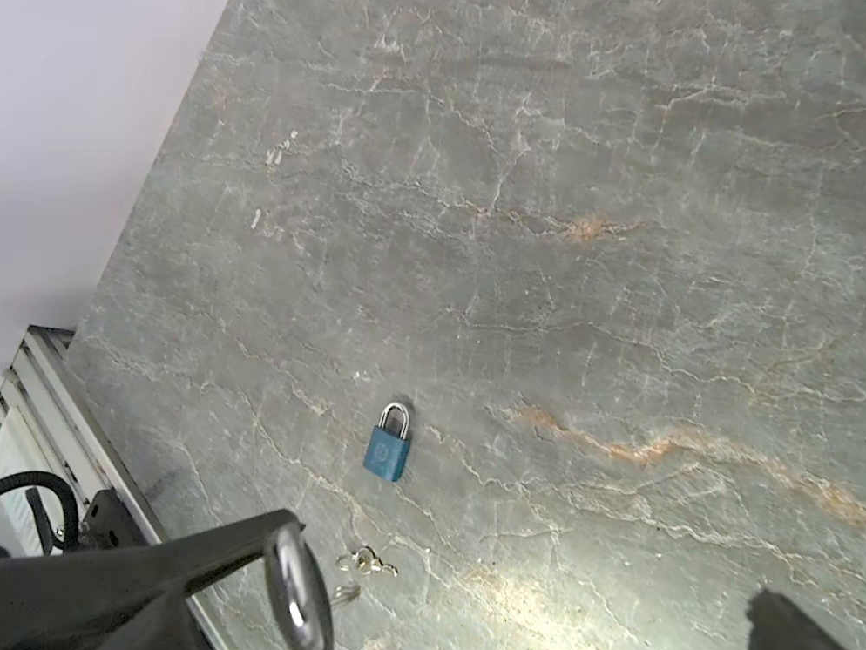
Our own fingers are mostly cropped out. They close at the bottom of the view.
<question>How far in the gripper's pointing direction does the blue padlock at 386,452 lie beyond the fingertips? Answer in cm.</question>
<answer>21.3</answer>
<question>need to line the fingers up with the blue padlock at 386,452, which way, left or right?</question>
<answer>left</answer>
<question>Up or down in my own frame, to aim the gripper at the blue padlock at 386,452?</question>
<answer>down</answer>
